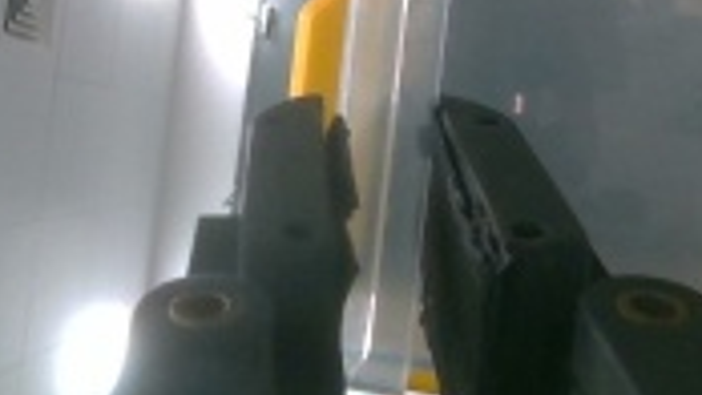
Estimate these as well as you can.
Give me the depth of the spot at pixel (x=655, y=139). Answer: approximately 16.9 cm
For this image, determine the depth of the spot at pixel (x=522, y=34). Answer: approximately 16.6 cm
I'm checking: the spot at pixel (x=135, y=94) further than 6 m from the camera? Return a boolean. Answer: false
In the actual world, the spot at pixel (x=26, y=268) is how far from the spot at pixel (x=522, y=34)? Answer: approximately 323.0 cm
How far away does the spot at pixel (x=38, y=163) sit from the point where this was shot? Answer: approximately 312.6 cm
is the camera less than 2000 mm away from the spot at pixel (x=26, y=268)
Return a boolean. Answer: false
